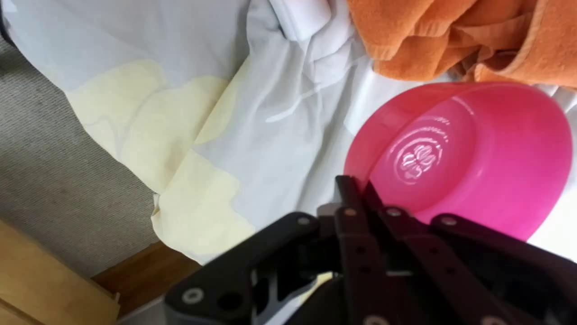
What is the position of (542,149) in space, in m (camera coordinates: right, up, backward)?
(0.132, 0.007, -0.173)

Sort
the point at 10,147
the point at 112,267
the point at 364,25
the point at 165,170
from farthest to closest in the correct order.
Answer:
the point at 112,267
the point at 10,147
the point at 165,170
the point at 364,25

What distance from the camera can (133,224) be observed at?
3.902ft

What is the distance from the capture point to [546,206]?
184 mm

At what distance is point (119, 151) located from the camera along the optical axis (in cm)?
33.9

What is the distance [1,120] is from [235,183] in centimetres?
98.4

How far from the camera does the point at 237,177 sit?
33.5 cm

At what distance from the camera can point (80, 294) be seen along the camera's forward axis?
45.11 inches

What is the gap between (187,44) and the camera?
294mm

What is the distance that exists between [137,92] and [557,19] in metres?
0.36

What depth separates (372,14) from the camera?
27.0cm

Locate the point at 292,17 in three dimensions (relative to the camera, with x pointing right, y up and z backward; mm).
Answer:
(2, 130, -296)

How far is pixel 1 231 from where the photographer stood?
3.304 ft

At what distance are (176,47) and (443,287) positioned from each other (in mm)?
286

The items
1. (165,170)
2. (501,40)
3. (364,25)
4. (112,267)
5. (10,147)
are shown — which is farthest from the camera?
(112,267)

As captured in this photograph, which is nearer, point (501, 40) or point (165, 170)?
point (501, 40)

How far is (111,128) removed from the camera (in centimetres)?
32.2

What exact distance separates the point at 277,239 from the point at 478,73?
1.066ft

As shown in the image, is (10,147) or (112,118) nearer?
(112,118)

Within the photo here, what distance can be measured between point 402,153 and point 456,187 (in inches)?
1.90

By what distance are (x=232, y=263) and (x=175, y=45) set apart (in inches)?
9.91

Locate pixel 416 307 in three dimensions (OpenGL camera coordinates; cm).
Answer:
(3.2, -3.6, -8.4)

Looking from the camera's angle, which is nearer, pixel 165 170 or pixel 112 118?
pixel 112 118
